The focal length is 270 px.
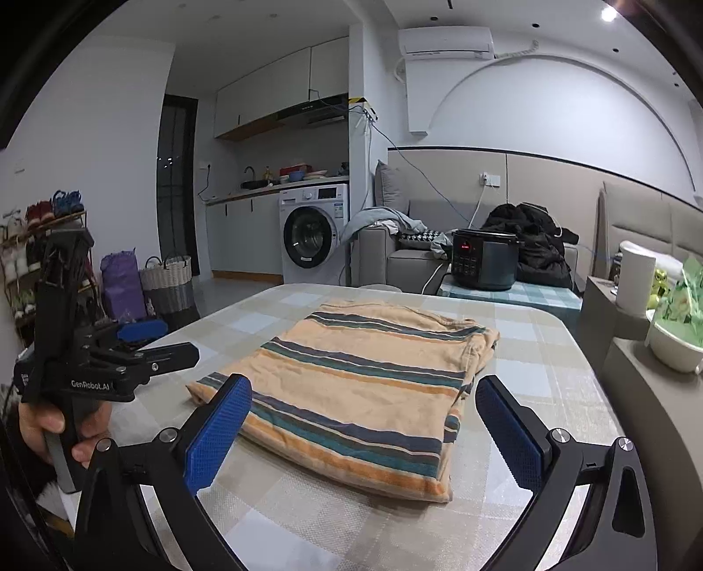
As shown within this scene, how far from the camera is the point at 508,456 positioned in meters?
0.071

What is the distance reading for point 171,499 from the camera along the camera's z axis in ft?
0.117
